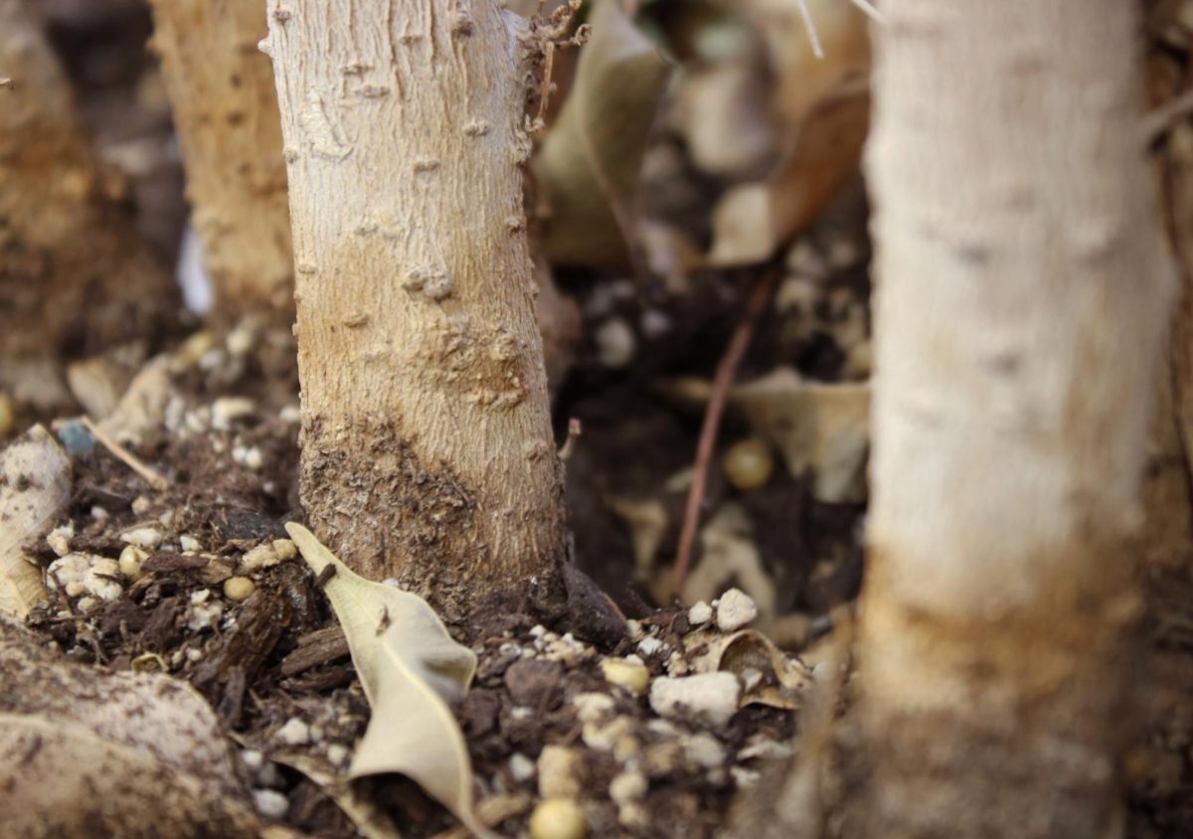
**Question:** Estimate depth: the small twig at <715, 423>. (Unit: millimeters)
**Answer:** 248 mm.

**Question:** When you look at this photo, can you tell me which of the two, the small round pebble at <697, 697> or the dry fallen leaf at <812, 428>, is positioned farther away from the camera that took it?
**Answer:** The dry fallen leaf.

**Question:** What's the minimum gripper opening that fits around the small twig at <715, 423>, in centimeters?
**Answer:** 0.2 cm.

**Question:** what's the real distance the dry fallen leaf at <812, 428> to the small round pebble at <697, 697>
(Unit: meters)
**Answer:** 0.073 m.

